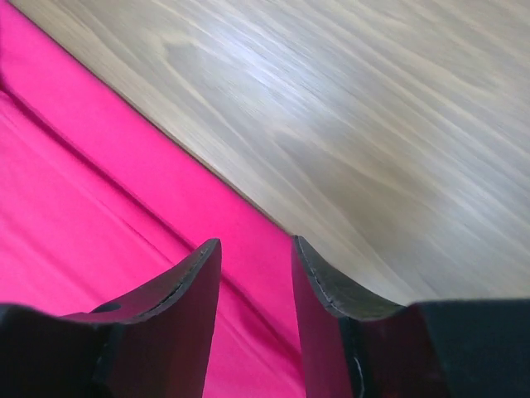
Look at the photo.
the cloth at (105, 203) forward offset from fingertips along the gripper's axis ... 101 mm.
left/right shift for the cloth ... Left by 135 mm.
